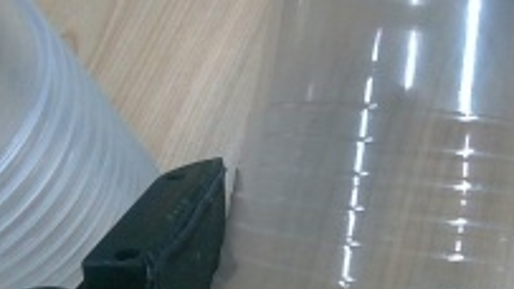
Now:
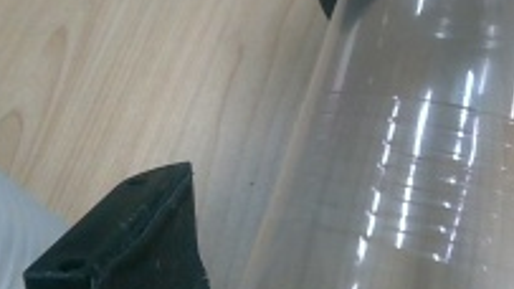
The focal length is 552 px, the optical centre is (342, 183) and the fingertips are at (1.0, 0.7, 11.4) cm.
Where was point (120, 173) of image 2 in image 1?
[175, 104]
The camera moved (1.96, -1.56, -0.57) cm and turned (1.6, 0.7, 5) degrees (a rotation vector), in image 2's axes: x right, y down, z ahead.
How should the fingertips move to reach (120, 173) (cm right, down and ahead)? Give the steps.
In image 1: (175, 104)
Lens distortion: small
Without the rotation = (175, 104) rotated by (-1.6, -0.7, -5) degrees = (163, 135)
Parallax in x = 163 - 120 = 43 px
Pixels from centre = 163 - 342 = -179 px
Depth = (focal length * move right - pixels from centre * move ahead) / parallax = (552 * 1.96 - (-179) * (-0.57)) / 43 = (1081.92 - 102.03) / 43 = 979.89 / 43 = 22.8 cm
Right of the camera = (x - centre x) * depth / focal length = (120 - 342) * 22.8 / 552 = -9.2 cm
Down from the camera = (y - centre y) * depth / focal length = (173 - 183) * 22.8 / 552 = -0.4 cm
From the fingertips = (right, down, depth) - fingertips = (-9.2, -0.4, 22.8) - (1.0, 0.7, 11.4) = (-10.2, -1.1, 11.4) cm
Would closing now pinch that exact spot? no
